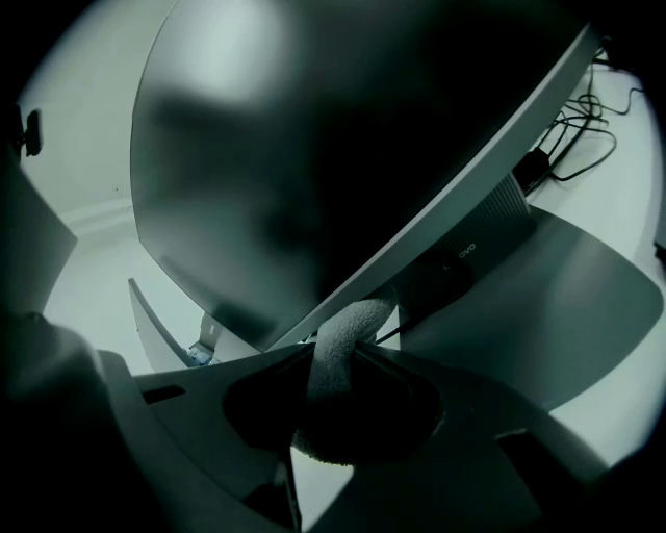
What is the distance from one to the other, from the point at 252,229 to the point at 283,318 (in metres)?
0.091

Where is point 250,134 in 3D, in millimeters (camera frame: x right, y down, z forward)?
(-47, -73, 67)

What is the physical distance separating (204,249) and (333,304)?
0.133 meters

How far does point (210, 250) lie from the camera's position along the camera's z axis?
12.5 cm

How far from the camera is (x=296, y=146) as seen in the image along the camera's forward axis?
0.217 ft

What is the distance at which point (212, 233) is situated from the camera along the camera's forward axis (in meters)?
0.113

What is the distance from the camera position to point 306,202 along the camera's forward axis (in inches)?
3.17

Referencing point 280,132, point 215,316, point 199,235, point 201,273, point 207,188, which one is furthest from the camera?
point 215,316

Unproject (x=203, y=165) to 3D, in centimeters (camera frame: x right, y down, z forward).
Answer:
(-9.3, -7.1, 8.1)

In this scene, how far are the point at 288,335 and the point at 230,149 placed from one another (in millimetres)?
169

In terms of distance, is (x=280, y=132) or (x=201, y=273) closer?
(x=280, y=132)

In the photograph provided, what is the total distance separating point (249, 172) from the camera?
0.080m

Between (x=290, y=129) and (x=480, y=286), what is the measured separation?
0.666 ft

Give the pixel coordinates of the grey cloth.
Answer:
(335, 390)

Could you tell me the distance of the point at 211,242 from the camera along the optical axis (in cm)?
11.8

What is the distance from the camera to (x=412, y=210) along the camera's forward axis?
7.3cm

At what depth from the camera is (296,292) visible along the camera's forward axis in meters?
0.123

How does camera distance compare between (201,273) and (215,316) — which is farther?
(215,316)

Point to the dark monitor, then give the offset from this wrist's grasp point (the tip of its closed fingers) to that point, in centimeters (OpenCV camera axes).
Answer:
[312,135], offset (-0.3, -11.4, -4.5)
